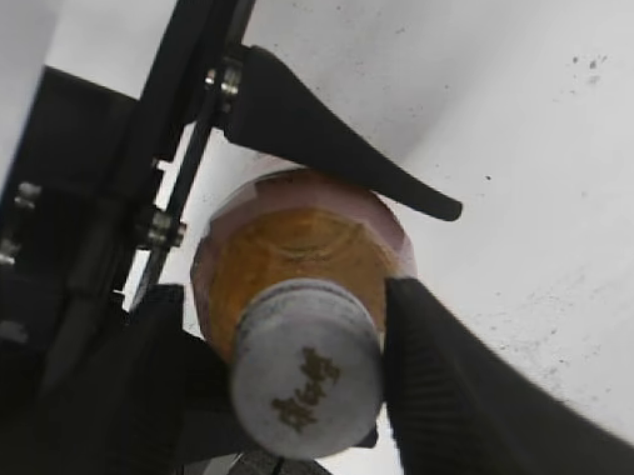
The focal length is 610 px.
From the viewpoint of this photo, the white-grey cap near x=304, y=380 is 11.2 cm away.
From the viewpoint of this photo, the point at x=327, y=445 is 11.4 cm away.
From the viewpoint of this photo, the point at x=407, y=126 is 31.9 cm away.
